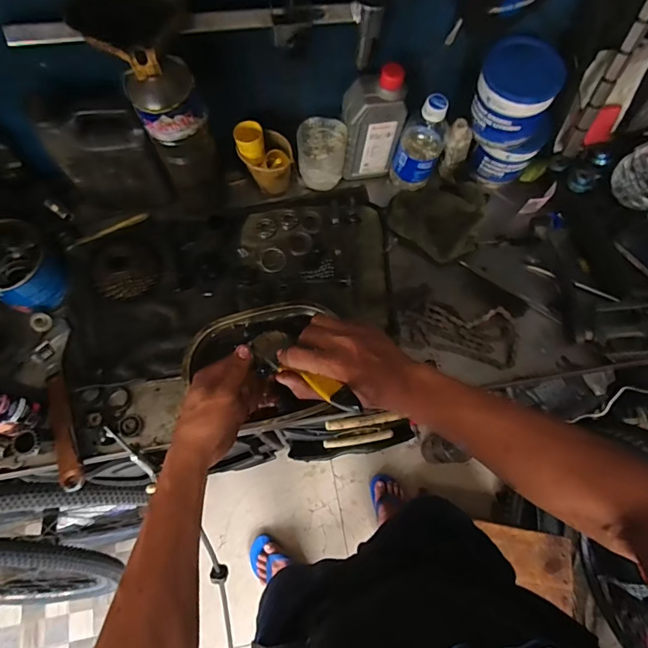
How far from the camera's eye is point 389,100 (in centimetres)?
57.7

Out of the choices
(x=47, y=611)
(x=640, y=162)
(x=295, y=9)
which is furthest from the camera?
(x=47, y=611)

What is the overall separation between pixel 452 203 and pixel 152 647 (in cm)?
64.4

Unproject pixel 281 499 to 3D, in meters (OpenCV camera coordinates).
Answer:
(-0.131, 0.538, 1.331)

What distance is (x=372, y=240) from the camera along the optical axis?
0.67 meters

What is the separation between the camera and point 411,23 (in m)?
0.53

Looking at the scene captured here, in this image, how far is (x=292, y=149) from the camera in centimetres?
62.8

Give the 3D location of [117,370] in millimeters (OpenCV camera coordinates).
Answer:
(-280, 63, 589)

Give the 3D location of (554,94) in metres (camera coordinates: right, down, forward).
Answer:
(0.293, -0.292, 0.554)

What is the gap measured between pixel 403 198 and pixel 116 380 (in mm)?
498

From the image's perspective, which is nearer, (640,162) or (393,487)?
(640,162)

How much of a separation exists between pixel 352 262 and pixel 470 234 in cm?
18.3

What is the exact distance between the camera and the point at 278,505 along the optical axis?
4.357 ft

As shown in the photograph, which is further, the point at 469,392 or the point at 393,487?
the point at 393,487

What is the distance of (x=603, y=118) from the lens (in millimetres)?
657

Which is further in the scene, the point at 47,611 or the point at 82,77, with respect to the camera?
the point at 47,611

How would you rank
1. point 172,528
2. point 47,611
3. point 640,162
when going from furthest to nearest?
point 47,611
point 640,162
point 172,528

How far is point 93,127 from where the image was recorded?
521mm

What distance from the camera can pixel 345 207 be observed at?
668mm

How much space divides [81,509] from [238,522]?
43.2 cm

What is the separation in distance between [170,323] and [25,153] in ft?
0.98

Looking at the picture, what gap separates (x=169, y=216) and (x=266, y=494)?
0.96 metres

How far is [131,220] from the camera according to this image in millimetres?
656
